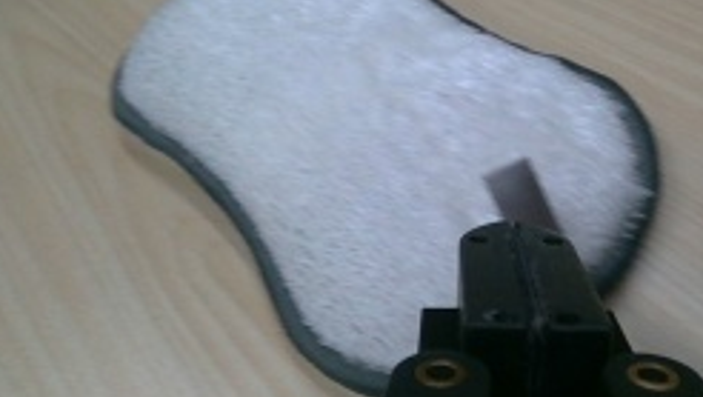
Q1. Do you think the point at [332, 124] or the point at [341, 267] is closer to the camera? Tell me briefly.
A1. The point at [341, 267] is in front.

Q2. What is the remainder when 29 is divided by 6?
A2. Five

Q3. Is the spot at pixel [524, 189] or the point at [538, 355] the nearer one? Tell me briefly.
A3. The point at [538, 355] is in front.

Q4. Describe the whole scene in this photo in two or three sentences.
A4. A white, fuzzy-looking pad with a dark grey edge and a curved, narrow-waisted outline lies on a light wood-grain surface. A black gripper part with a flat greyish strip reaches in from the lower right, over the pad. The picture is somewhat blurry.

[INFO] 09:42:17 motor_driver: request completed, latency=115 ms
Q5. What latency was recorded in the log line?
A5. The recorded latency was 115 ms.

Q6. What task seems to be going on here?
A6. The gripper seems to be reaching for or handling a soft pad on a wooden surface, though the exact task isn't clear.

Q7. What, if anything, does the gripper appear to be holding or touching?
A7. Possibly touching the white pad; contact is unclear

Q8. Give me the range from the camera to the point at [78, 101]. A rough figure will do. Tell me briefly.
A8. Its depth is about 22 cm.

